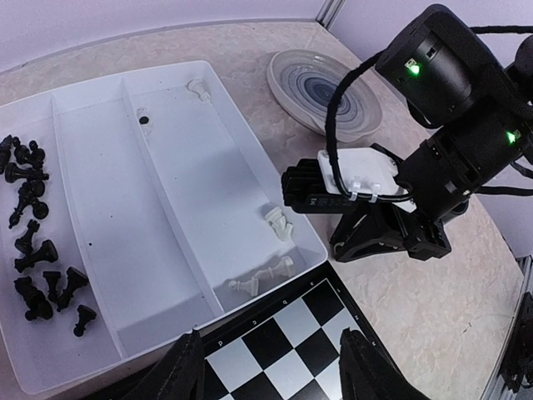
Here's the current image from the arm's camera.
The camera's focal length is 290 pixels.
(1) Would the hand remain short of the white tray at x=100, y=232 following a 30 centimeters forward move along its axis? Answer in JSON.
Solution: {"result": false}
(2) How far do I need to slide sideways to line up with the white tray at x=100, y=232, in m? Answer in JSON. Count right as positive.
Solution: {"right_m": -0.143}
